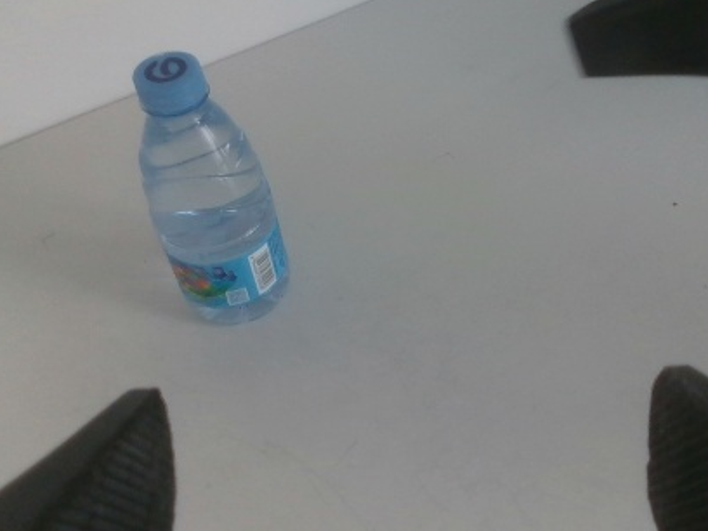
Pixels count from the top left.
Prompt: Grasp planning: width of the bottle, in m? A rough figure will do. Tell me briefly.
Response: The bottle is approximately 0.06 metres in width.

